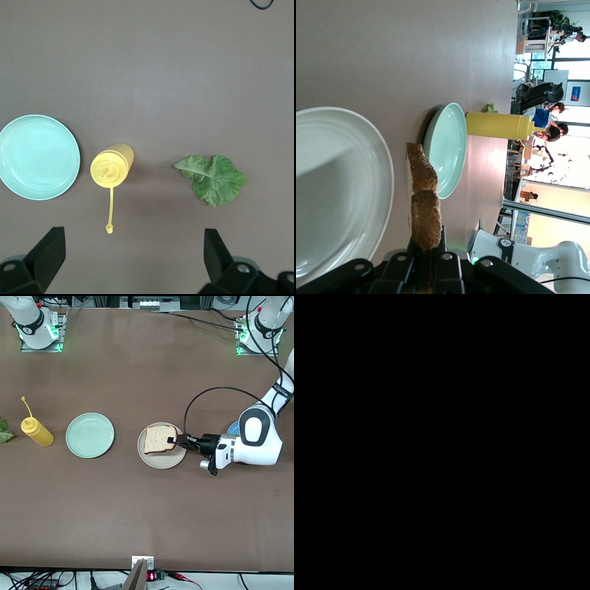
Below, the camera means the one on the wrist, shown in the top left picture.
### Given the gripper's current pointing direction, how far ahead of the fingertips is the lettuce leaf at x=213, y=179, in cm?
38.1 cm.

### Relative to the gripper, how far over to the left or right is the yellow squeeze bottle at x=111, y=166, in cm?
Left: 5.6 cm.

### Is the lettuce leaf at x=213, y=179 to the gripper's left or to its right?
Right.

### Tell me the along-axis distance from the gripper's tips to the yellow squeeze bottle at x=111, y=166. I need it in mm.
236 mm.

